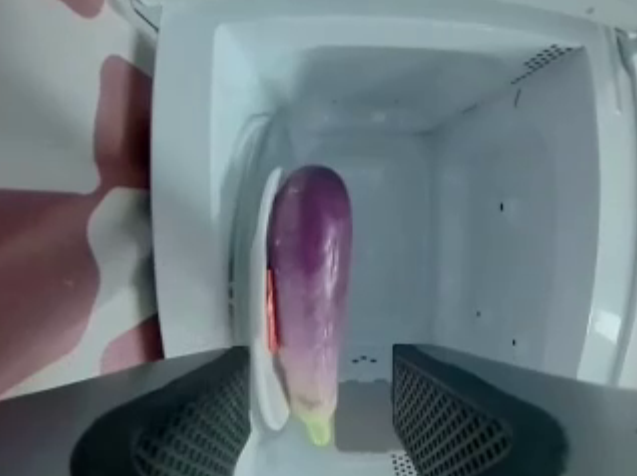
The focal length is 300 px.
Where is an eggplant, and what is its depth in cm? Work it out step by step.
Pixel: (309, 233)
Edges: (274, 303), (346, 307)
Span in the image = sqrt((346 - 274)^2 + (307 - 303)^2) = 72 px
Real span: about 3.9 cm
Distance = focal length * real span / span in the image = 300 * 3.9 / 72 = 16.2 cm
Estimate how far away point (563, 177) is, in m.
0.143
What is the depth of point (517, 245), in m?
0.196
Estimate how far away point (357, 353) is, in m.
0.374
